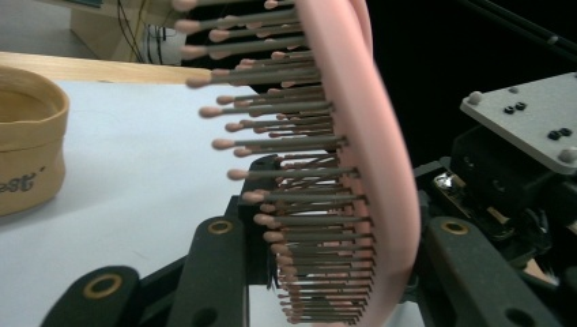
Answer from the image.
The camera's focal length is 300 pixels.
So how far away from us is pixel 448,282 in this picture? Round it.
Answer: Roughly 6 cm from the viewpoint.
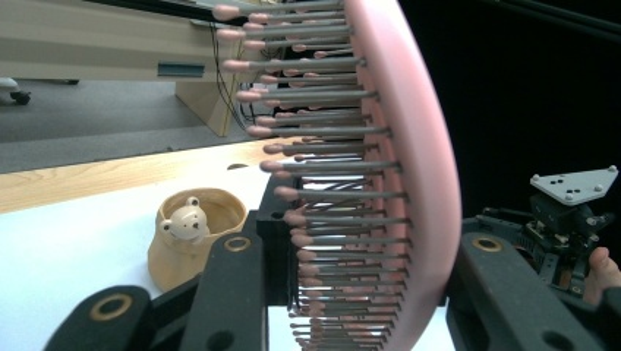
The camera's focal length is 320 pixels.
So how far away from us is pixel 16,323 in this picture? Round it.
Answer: Roughly 24 cm from the viewpoint.
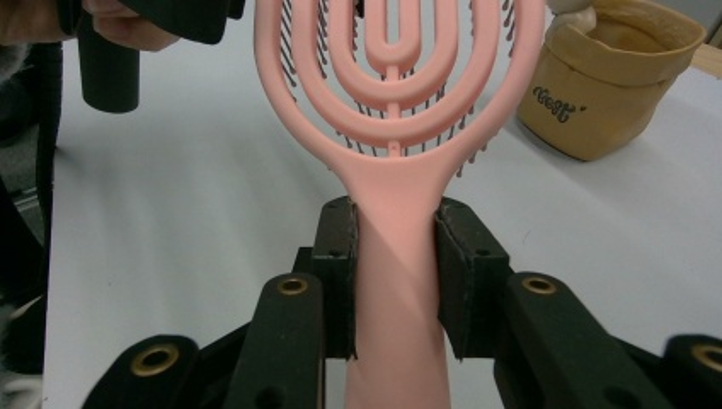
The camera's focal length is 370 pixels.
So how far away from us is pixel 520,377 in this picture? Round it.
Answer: Roughly 6 cm from the viewpoint.
